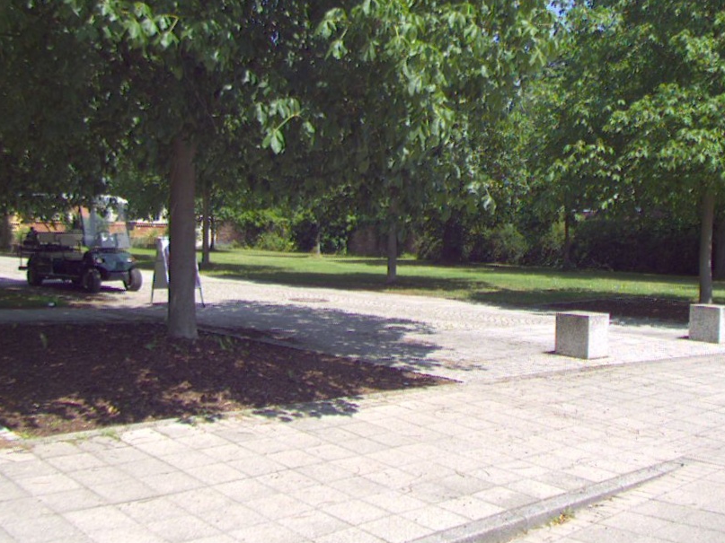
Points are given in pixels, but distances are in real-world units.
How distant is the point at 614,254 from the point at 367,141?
101ft

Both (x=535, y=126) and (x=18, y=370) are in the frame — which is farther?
(x=535, y=126)

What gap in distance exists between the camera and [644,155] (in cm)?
1514

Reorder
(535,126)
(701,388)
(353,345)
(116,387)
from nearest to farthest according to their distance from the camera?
1. (116,387)
2. (701,388)
3. (353,345)
4. (535,126)

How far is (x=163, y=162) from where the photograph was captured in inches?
321

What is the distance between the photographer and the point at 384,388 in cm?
771

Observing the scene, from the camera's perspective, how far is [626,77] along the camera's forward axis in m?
18.3

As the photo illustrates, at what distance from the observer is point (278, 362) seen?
8758mm

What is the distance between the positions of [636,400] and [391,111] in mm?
3379

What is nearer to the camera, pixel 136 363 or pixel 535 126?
pixel 136 363

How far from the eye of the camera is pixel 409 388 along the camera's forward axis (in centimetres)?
772

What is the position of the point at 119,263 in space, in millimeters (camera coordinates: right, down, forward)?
(-4798, -160, 17444)

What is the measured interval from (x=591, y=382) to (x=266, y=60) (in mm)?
4193

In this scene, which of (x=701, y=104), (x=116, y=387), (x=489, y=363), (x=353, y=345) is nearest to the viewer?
(x=116, y=387)

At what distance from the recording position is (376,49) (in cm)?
559

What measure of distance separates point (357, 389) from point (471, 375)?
133 cm

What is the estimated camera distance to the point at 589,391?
8191mm

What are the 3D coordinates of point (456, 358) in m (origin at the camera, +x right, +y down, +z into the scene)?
(1.00, 0.90, 9.63)

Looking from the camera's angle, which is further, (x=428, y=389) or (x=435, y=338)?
(x=435, y=338)

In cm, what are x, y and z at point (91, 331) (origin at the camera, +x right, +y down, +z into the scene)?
(-307, 66, 997)

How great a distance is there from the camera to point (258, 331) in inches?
441

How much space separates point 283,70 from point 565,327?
17.4ft

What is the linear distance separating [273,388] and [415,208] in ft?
14.2
